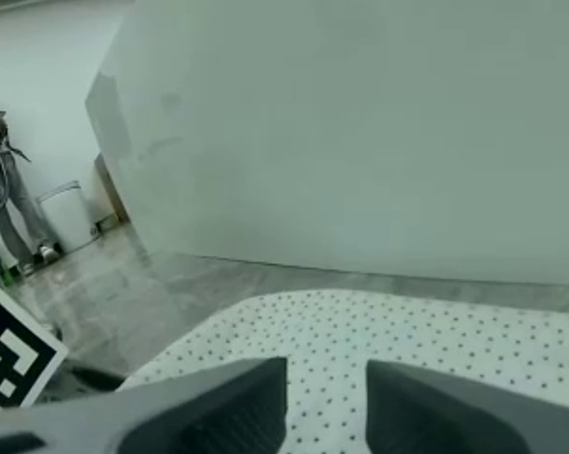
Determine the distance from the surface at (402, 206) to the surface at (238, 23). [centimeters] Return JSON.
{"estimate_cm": 30.2}

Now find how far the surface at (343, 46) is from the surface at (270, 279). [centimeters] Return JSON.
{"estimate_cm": 34.7}

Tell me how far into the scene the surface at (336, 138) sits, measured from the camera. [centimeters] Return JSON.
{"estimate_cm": 30.3}

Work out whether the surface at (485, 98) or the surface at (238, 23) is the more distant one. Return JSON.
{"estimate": "surface at (238, 23)"}

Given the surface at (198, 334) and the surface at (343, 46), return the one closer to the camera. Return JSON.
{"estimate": "surface at (343, 46)"}

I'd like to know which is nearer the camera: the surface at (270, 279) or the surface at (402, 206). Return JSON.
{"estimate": "surface at (402, 206)"}

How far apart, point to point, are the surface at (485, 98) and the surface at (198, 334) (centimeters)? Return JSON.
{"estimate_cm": 41.9}

